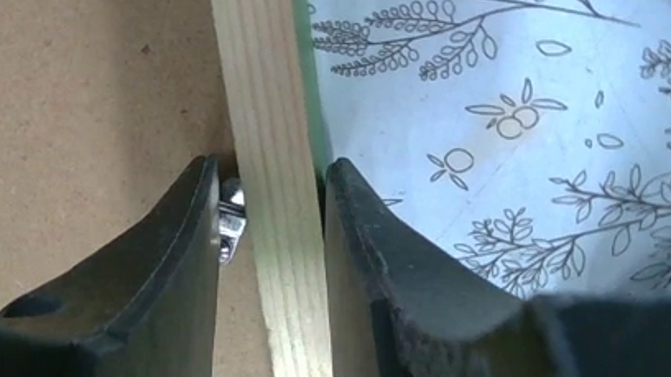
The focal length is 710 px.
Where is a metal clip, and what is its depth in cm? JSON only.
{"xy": [237, 201], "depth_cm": 15.2}
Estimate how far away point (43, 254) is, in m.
0.165
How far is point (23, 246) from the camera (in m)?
0.165
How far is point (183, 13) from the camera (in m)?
0.144
